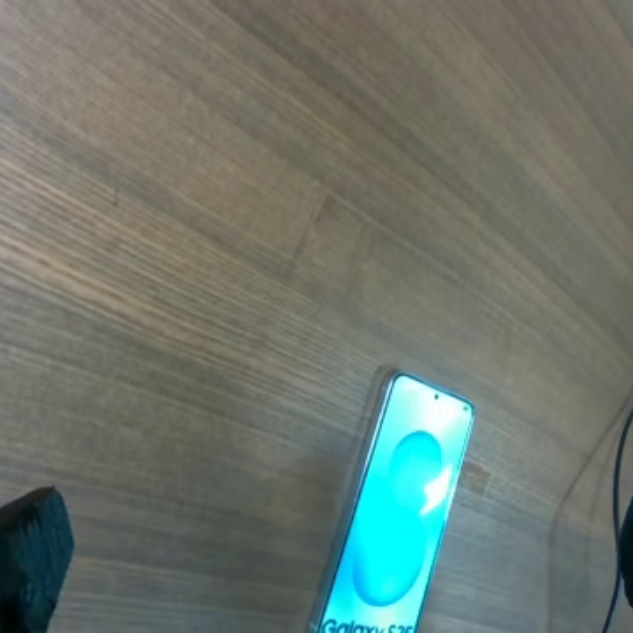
Input: Is the phone positioned less than 400 mm from the arm's fingertips? True or false?
Output: True
